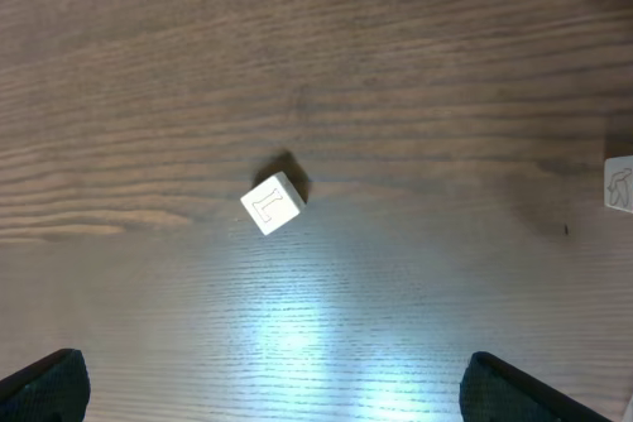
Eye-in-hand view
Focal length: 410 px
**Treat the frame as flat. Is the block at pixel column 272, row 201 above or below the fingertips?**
Above.

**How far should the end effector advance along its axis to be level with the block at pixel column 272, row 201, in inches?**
7

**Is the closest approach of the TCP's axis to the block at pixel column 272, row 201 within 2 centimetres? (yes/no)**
No.

